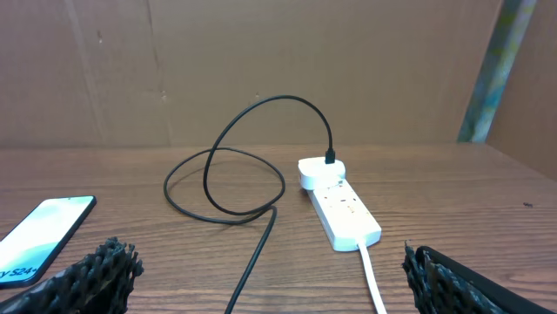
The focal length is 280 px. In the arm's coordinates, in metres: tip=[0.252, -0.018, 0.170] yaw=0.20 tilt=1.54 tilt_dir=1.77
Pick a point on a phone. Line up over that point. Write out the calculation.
Phone: pixel (31, 245)
Going straight down, the gripper lands: below the image
Error right in the image ≈ -0.292 m
Error up in the image ≈ 0.182 m
Image right, in the arm's axes = (cos(yaw), sin(yaw)) = (cos(0.20), sin(0.20)) = (0.980, 0.199)
Image up, in the arm's axes = (-sin(yaw), cos(yaw)) = (-0.199, 0.980)
Move = error right · image right + error up · image up = -0.292 · (0.980, 0.199) + 0.182 · (-0.199, 0.980) = (-0.322, 0.120) m
New position = tip + move = (0.252, -0.018) + (-0.322, 0.120) = (-0.070, 0.102) m
Distance to move = √((-0.322)² + 0.120²) = 0.344 m
Lined up before moving (within 0.02 m)? 0.344 ≥ 0.02, so no
